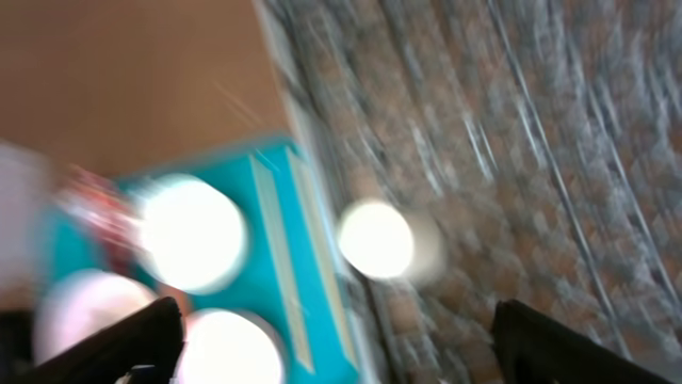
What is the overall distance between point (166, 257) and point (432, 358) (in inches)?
11.73

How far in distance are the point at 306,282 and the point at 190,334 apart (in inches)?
5.45

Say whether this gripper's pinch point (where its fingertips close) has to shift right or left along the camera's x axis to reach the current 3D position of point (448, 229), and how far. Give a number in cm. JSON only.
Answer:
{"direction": "right", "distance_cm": 11.3}

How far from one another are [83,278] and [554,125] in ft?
1.895

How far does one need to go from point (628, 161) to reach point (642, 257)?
88 mm

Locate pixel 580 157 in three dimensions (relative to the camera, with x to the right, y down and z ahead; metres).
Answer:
(0.230, -0.031, 0.326)

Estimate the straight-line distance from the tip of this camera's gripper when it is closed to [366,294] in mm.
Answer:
254

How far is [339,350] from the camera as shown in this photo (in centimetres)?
37.5

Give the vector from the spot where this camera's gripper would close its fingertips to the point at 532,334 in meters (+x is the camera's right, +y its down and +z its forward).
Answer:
(0.043, -0.003, -0.019)

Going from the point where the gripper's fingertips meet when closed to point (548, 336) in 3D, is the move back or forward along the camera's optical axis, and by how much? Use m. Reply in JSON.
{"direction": "back", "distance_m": 0.023}

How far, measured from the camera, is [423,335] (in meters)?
0.350

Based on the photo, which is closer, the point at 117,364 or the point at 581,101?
the point at 117,364

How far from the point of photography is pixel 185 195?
1.217 feet

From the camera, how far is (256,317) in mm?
395

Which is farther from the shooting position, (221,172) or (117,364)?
(221,172)

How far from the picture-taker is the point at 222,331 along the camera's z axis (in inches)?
14.24

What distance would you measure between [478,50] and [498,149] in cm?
10.3

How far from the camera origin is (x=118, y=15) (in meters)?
0.462

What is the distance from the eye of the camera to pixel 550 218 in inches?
13.01

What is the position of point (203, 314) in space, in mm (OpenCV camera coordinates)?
(-160, 147, 408)

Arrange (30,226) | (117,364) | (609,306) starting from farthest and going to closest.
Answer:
1. (30,226)
2. (609,306)
3. (117,364)

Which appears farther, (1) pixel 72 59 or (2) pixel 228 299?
(1) pixel 72 59

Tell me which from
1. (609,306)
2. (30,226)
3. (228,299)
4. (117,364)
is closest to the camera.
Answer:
(117,364)

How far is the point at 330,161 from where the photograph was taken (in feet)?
1.190

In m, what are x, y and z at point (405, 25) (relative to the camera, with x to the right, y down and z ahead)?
(0.072, -0.175, 0.365)

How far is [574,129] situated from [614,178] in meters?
0.057

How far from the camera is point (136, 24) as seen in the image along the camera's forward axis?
455 mm
